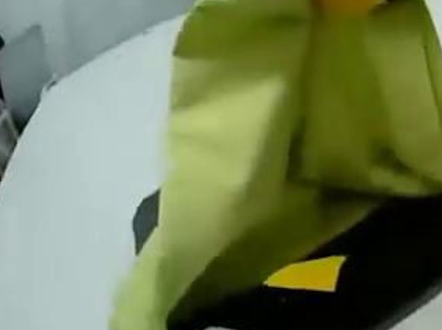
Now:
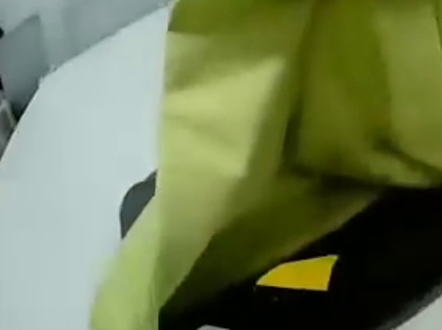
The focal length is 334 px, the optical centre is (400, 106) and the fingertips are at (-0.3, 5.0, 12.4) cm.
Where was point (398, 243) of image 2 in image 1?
[396, 248]
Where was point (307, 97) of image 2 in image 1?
[309, 117]
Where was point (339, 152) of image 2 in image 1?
[340, 166]
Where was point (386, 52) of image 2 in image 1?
[381, 75]
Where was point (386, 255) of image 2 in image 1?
[385, 260]
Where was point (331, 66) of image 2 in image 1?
[330, 87]
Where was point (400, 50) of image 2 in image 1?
[392, 75]
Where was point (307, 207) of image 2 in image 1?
[312, 216]
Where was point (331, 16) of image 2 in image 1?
[328, 40]
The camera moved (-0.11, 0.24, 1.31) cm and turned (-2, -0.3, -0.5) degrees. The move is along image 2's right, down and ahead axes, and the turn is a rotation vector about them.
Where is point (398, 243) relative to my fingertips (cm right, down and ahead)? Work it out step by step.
Match in image 1: (396, 248)
Lens distortion: too large to triangulate
Depth: about 15.0 cm
Right of the camera: about -0.1 cm
Down from the camera: about 6.6 cm
Offset = (right, down, depth) - fingertips = (-0.1, 6.6, 15.0) - (-0.3, 5.0, 12.4) = (0.2, 1.6, 2.6) cm
If I closed now, would that point be between the fingertips? no
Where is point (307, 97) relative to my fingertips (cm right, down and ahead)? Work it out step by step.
Match in image 1: (309, 117)
Lens distortion: small
Without the rotation = (309, 117) rotated by (2, 0.3, 0.5) degrees = (311, 105)
Disparity in y = 105 - 97 = 8 px, too small to triangulate
Depth: about 14.0 cm
Right of the camera = (x - centre x) * depth / focal length = (307 - 400) * 14.0 / 334 = -3.9 cm
Down from the camera = (y - centre y) * depth / focal length = (97 - 106) * 14.0 / 334 = -0.4 cm
Offset = (right, down, depth) - fingertips = (-3.9, -0.4, 14.0) - (-0.3, 5.0, 12.4) = (-3.6, -5.4, 1.6) cm
If I closed now, would that point be between the fingertips? no
